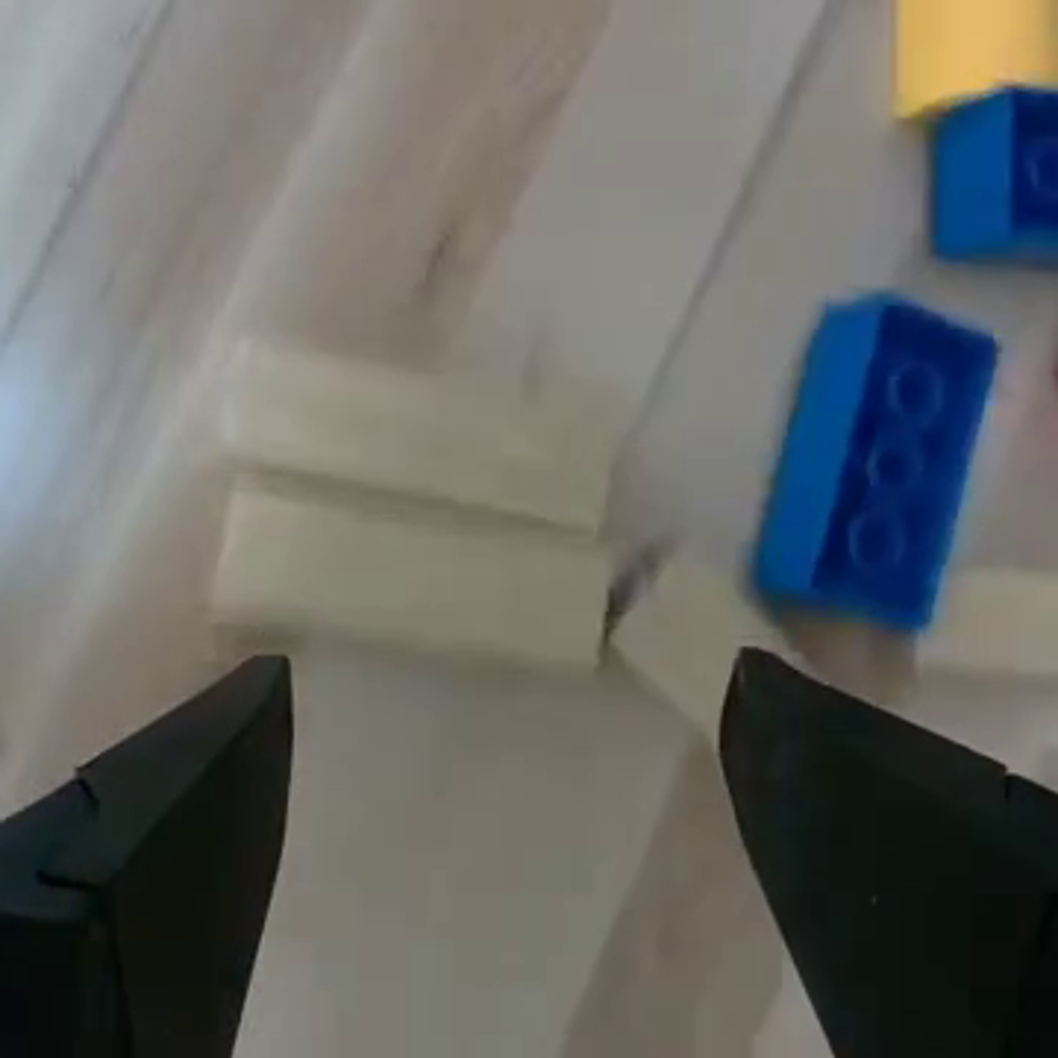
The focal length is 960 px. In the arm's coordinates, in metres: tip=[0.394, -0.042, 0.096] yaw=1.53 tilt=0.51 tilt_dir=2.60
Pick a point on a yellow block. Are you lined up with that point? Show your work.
Yellow block: pixel (977, 45)
Going straight down, the gripper lands at: (359, 670)
Gap right in the picture ≈ 0.127 m
Gap up in the picture ≈ 0.131 m
Picture right, in the arm's axes = (cos(yaw), sin(yaw)) = (cos(1.53), sin(1.53)) = (0.041, 0.999)
Picture up, in the arm's axes = (-sin(yaw), cos(yaw)) = (-0.999, 0.041)
Move = gap right × picture right + gap up × picture up = 0.127 × (0.041, 0.999) + 0.131 × (-0.999, 0.041) = (-0.126, 0.132) m
New position = tip + move = (0.394, -0.042) + (-0.126, 0.132) = (0.268, 0.090) m
Length of the move = √((-0.126)² + 0.132²) = 0.182 m
Lined up (within 0.02 m)? 0.182 ≥ 0.02, so no
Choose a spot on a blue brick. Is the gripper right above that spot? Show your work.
Blue brick: pixel (897, 365)
Going straight down, the gripper lands at: (359, 670)
Gap right in the picture ≈ 0.107 m
Gap up in the picture ≈ 0.061 m
Picture right, in the arm's axes = (cos(yaw), sin(yaw)) = (cos(1.53), sin(1.53)) = (0.041, 0.999)
Picture up, in the arm's axes = (-sin(yaw), cos(yaw)) = (-0.999, 0.041)
Move = gap right × picture right + gap up × picture up = 0.107 × (0.041, 0.999) + 0.061 × (-0.999, 0.041) = (-0.057, 0.109) m
New position = tip + move = (0.394, -0.042) + (-0.057, 0.109) = (0.337, 0.067) m
Length of the move = √((-0.057)² + 0.109²) = 0.123 m
Lined up (within 0.02 m)? 0.123 ≥ 0.02, so no
